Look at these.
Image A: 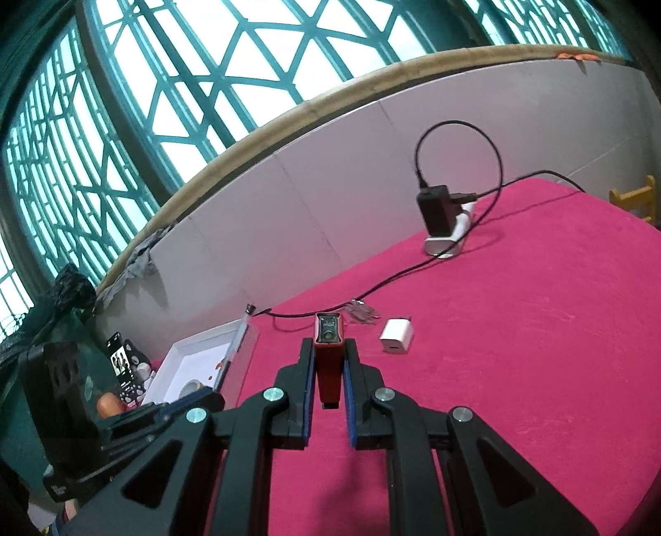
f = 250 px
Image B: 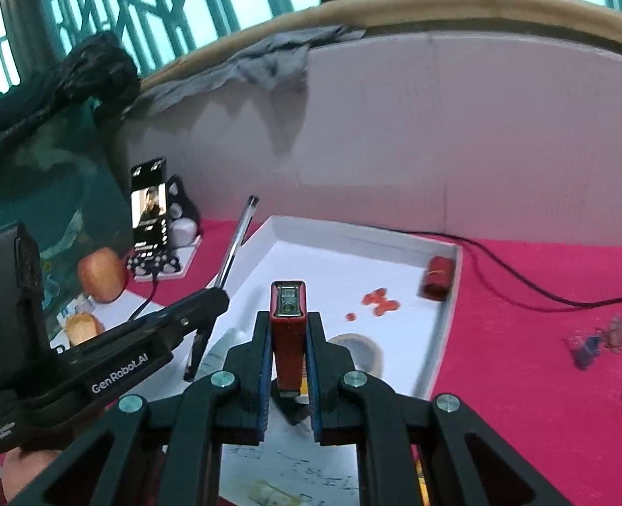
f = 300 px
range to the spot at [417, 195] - 0.356 m
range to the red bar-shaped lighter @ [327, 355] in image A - 0.100 m
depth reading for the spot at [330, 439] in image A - 0.215 m
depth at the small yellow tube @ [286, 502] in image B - 0.170 m
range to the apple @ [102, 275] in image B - 0.386 m
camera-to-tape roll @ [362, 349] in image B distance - 0.233 m
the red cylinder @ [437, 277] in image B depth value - 0.292 m
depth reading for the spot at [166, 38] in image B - 0.526 m
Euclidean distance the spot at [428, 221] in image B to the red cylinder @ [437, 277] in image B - 0.108 m
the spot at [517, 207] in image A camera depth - 0.330 m
